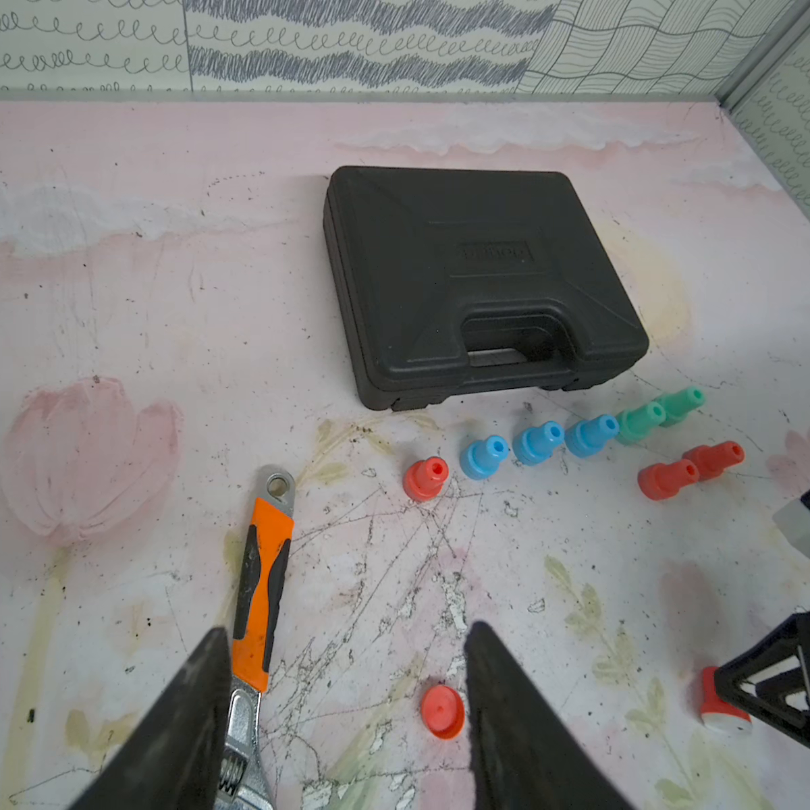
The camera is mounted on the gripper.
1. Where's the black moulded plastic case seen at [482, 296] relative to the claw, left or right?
Right
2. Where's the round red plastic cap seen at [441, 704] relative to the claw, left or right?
Right
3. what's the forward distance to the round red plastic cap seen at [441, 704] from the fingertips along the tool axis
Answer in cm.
10.7 cm
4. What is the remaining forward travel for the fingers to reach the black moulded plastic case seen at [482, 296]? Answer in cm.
27.1 cm
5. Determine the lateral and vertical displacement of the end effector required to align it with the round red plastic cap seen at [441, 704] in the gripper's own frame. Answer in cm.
Right 5.7 cm, down 19.9 cm
